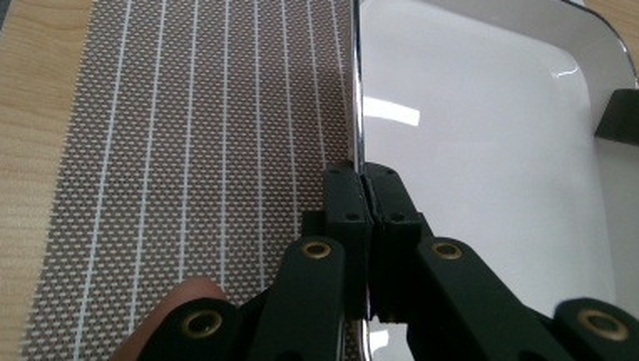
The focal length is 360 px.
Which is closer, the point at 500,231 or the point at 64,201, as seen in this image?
the point at 64,201

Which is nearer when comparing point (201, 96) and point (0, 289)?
point (0, 289)

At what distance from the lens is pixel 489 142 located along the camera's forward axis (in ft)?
0.509

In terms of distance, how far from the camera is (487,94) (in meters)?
0.161

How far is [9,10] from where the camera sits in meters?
0.128

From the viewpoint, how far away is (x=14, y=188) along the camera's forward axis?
11.0cm

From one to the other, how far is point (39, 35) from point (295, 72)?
9.3 centimetres

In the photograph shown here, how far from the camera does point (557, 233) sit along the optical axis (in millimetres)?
159

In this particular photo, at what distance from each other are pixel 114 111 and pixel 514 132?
0.164 m

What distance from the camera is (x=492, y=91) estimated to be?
0.533 feet

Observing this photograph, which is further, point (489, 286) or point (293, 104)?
point (293, 104)

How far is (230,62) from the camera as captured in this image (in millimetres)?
148

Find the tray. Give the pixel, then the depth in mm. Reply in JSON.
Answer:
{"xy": [489, 139], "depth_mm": 156}

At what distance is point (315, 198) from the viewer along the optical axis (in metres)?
0.138

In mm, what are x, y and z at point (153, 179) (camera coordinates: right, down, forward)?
(-56, 0, 123)

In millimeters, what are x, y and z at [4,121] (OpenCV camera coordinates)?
(-100, -19, 116)

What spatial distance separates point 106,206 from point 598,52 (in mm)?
220

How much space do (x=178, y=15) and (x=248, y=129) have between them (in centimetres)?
5.8
